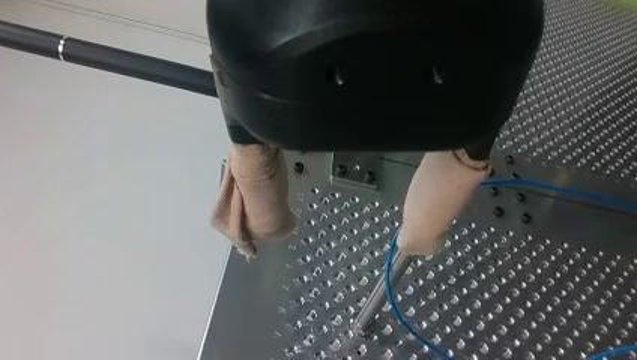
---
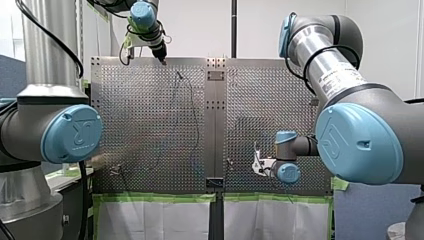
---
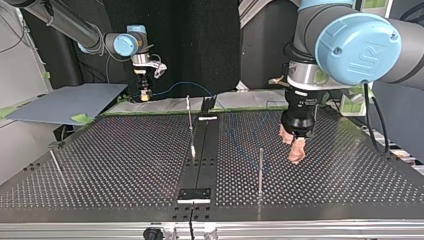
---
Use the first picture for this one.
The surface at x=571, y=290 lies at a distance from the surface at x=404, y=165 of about 20.0 centimetres.
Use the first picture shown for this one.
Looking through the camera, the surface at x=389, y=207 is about 45.0 centimetres away.
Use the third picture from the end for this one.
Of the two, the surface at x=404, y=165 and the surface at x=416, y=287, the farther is the surface at x=404, y=165.
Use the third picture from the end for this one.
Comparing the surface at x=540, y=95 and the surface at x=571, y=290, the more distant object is the surface at x=540, y=95.
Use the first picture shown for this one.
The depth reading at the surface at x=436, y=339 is 36.4 centimetres.
